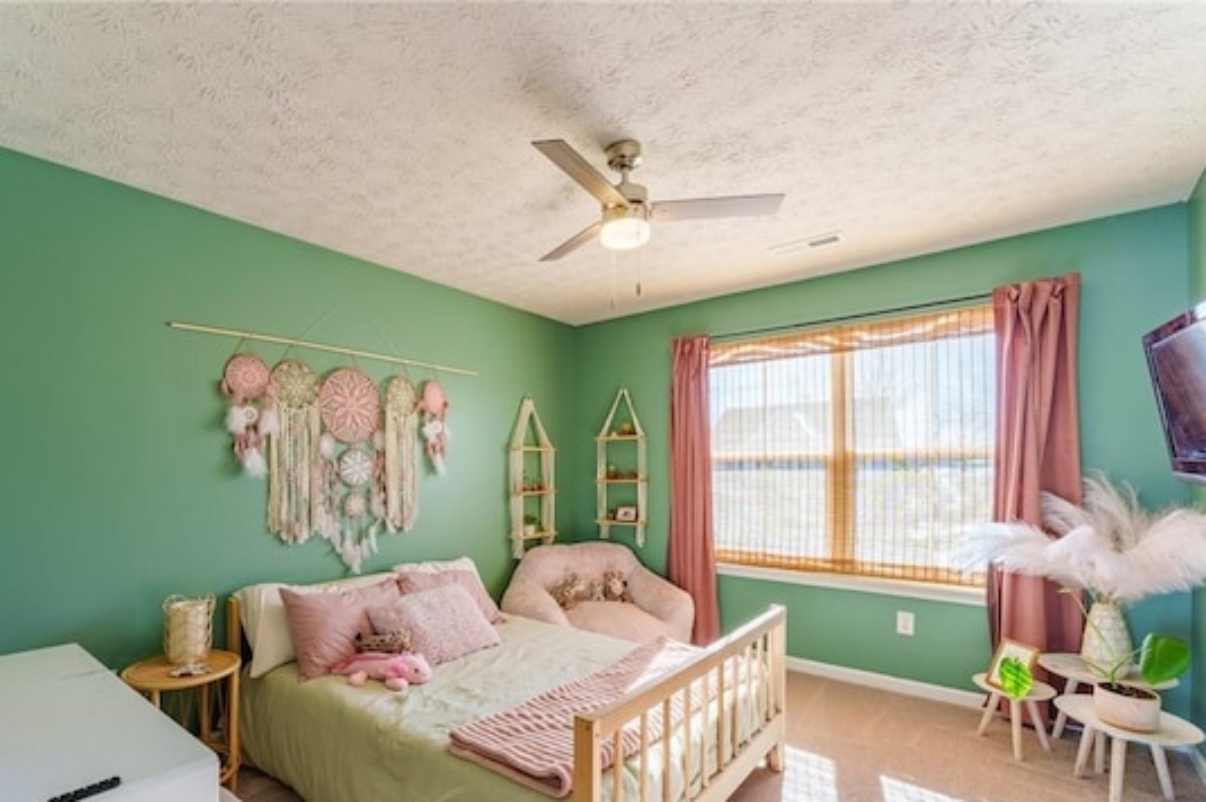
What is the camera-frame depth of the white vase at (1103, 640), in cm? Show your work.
Opposite edges: (1106, 600), (1106, 673)
Physical span across the line of sight: about 32.3 cm
Span in pixels = 673 - 600 = 73 px
Focal length: about 550 px
Depth = focal length * physical span / span in pixels = 550 * 32.3 / 73 = 243.4 cm
